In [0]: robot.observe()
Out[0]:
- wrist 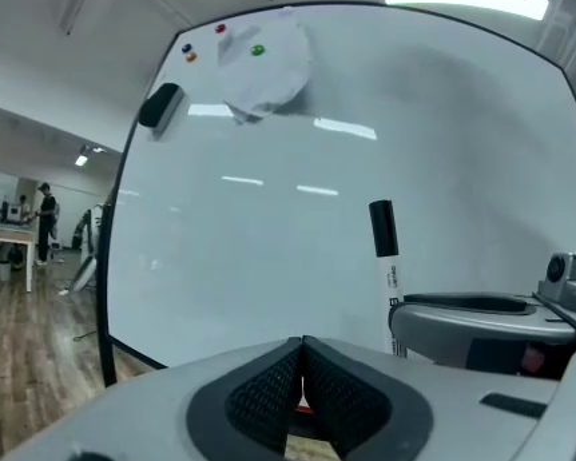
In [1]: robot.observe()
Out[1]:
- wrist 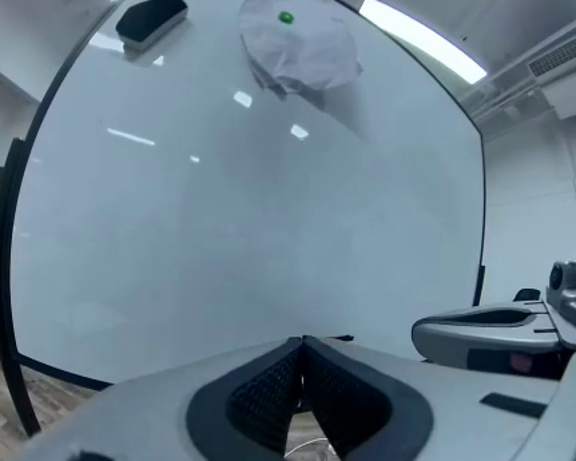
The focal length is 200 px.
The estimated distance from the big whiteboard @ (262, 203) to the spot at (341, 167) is 15.3 centimetres.
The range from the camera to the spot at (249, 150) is 27.5 centimetres.
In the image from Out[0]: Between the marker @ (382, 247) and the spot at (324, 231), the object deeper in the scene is the spot at (324, 231).
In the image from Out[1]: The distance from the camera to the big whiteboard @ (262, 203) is 28.3 centimetres.
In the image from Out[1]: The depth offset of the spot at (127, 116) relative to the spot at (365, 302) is -13.8 centimetres.
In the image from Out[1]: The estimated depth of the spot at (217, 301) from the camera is 25.8 centimetres.
